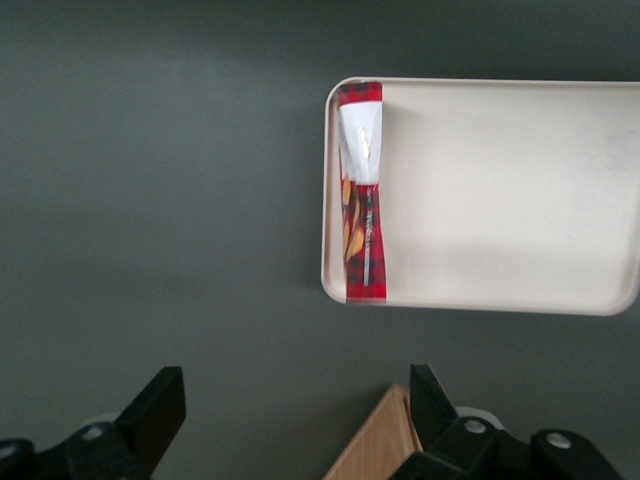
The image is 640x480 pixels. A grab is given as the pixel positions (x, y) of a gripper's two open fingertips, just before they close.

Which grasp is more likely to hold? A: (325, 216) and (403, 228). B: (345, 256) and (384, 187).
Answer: A

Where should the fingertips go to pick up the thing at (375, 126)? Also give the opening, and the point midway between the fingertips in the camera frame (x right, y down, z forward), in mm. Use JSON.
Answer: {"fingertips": [[340, 197], [388, 195]], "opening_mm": 48, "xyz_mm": [42, -49, 391]}

